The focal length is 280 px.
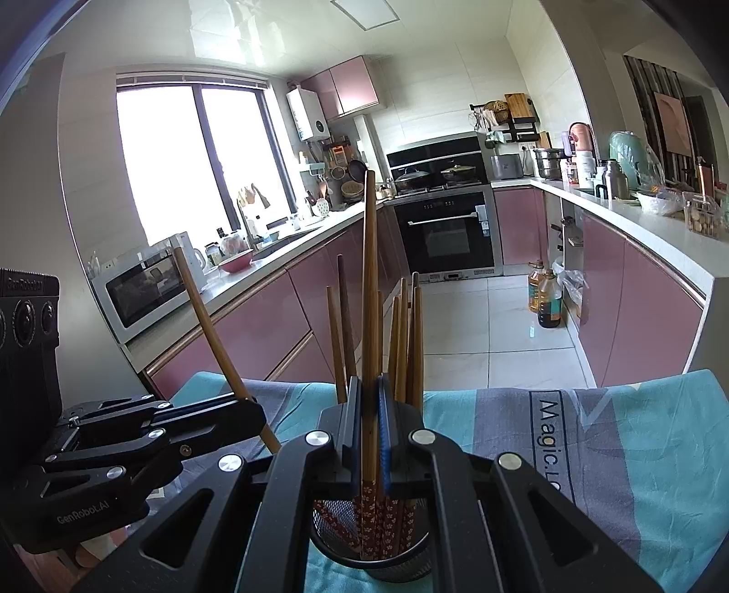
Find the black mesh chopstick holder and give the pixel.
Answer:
(374, 552)

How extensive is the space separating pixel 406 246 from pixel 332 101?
1.558 m

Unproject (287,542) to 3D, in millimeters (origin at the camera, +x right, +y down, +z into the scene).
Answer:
(-16, 45, 41)

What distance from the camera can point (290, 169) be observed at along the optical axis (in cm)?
205.5

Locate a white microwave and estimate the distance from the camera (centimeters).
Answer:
(146, 292), 70.2 centimeters

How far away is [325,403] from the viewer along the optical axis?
0.351 m

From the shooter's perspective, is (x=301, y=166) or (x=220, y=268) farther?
(x=301, y=166)

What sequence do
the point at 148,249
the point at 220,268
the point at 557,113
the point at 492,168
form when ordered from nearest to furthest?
1. the point at 148,249
2. the point at 220,268
3. the point at 557,113
4. the point at 492,168

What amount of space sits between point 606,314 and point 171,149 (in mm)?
2249

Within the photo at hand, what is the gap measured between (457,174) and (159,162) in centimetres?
211.2

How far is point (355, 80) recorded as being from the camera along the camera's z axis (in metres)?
1.848

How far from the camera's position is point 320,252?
1372 millimetres

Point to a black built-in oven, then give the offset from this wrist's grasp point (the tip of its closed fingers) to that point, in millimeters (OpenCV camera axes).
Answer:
(449,233), offset (659, -696, 1994)

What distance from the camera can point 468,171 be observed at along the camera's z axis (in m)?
1.957

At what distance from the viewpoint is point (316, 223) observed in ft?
6.250

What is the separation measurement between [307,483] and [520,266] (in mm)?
2382

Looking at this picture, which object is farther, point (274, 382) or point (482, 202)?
point (482, 202)

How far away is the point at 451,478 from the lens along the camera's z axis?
6.0 cm

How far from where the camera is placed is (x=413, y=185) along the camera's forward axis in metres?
2.189

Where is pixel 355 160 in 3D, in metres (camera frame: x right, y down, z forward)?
(-0.118, -1.524, 2.466)
